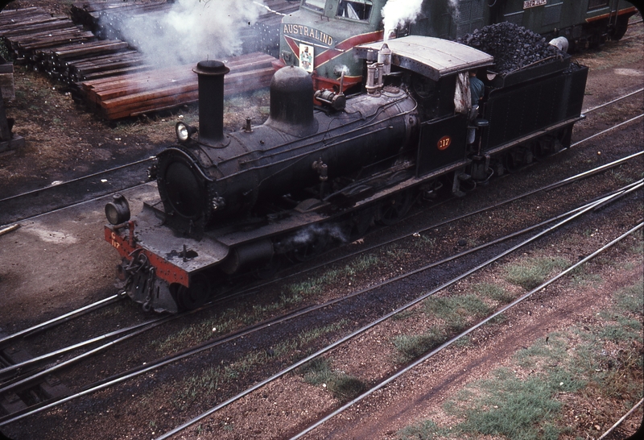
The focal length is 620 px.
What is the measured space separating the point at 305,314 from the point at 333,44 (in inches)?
308

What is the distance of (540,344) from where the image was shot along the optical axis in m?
7.43

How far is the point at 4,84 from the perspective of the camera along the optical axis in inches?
517

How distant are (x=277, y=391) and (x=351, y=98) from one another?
5009 millimetres

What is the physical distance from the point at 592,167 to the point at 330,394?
8820mm

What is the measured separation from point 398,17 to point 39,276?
947cm

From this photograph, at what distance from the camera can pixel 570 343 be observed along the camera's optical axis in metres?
7.48

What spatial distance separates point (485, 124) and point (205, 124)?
5112 millimetres

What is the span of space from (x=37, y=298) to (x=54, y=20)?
1236 centimetres

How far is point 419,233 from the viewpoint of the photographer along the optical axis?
10.1 m

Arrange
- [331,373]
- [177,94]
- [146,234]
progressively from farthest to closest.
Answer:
[177,94], [146,234], [331,373]

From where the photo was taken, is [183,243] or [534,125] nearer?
[183,243]

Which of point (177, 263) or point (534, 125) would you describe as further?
point (534, 125)

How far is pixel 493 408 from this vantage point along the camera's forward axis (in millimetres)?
6281

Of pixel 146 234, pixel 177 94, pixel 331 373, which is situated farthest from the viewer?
pixel 177 94

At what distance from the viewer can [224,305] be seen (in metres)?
8.14

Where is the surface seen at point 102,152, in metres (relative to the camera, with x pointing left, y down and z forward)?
(4.62, -1.42, 13.05)

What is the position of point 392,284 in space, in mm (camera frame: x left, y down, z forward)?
(-990, 911, 8711)

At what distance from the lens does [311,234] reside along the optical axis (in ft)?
29.7

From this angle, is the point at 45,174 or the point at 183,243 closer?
the point at 183,243

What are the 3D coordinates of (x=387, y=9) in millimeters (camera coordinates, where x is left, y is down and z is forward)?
(-1447, -4643, 13672)

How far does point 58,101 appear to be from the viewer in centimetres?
1505

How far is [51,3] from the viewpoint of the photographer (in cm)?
2067
